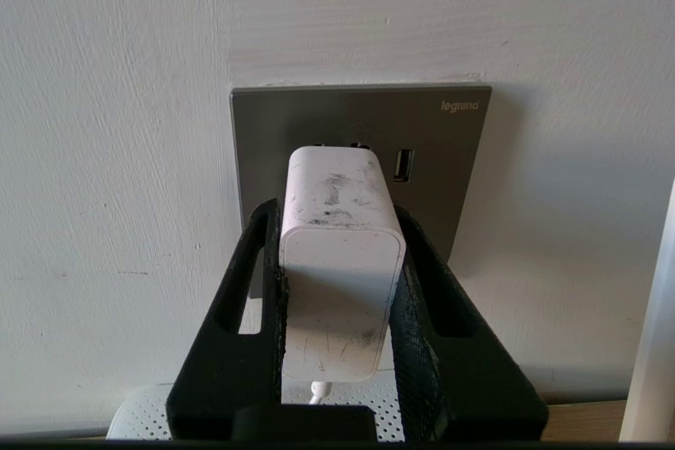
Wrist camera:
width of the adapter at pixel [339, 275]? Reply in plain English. I'd put it at 2.9 centimeters.
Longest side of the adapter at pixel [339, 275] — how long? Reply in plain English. Maybe 7.0 centimeters.
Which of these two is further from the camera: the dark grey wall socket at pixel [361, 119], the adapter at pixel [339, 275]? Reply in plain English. The dark grey wall socket is more distant.
